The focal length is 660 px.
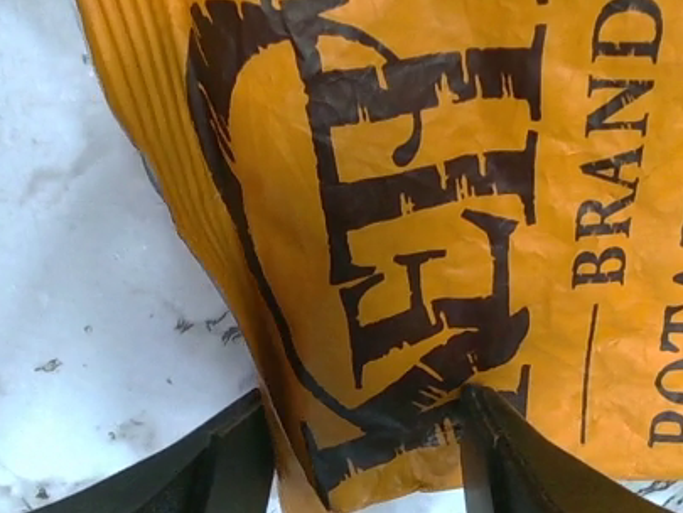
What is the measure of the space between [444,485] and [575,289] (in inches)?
2.20

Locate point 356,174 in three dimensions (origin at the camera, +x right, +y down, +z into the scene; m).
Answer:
(0.003, -0.013, 0.112)

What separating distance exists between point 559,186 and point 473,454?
0.051 meters

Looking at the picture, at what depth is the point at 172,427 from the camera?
6.18 inches

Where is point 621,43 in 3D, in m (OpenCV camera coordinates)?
(0.044, -0.033, 0.103)

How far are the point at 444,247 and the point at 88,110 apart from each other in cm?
6.9

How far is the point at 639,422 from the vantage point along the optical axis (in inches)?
5.21

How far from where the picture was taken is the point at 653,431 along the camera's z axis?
13.3 centimetres

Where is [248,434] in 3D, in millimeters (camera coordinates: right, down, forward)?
(-16, 32, 117)

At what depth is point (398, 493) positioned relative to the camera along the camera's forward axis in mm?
145

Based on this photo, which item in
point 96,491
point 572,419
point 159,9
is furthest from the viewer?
point 572,419

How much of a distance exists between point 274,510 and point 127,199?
8.7 centimetres

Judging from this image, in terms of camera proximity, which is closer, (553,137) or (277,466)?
(553,137)

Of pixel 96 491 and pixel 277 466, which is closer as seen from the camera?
pixel 96 491

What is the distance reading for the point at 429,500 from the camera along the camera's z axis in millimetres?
162

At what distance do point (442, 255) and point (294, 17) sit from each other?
0.046 metres

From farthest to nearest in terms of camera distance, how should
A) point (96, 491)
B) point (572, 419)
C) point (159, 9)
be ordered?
point (572, 419)
point (159, 9)
point (96, 491)

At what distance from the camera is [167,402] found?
0.154 m

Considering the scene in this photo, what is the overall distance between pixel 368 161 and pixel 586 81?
0.037 metres

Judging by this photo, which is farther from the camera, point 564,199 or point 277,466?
point 277,466

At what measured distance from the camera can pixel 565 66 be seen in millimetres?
105

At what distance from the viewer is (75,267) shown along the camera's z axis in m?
0.140

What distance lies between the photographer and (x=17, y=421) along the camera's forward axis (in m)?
0.159
